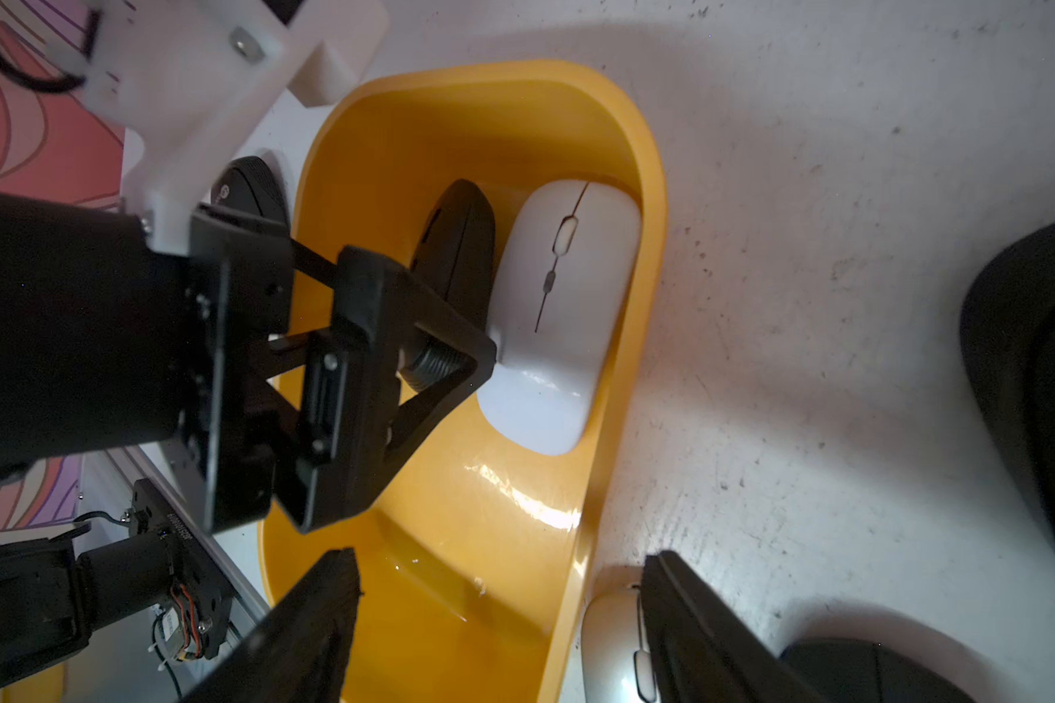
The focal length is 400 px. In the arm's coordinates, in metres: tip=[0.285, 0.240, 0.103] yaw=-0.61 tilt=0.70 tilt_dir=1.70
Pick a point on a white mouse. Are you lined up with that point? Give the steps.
White mouse: at (563, 271)
Going straight down, the gripper lands at: (616, 478)
Offset right in the image ~ -0.013 m
Offset up in the image ~ 0.082 m
Image right, in the arm's axes = (cos(yaw), sin(yaw)) = (cos(-0.61), sin(-0.61)) = (0.820, -0.573)
Image up, in the arm's axes = (-sin(yaw), cos(yaw)) = (0.573, 0.820)
Move = offset right * image right + offset up * image up = -0.013 * (0.820, -0.573) + 0.082 * (0.573, 0.820) = (0.036, 0.075) m
Goal = tip + move = (0.285, 0.240) + (0.036, 0.075) = (0.321, 0.315) m
Length of the move = sqrt(0.036**2 + 0.075**2) = 0.083 m
Lined up (within 0.02 m)? 0.083 >= 0.02, so no
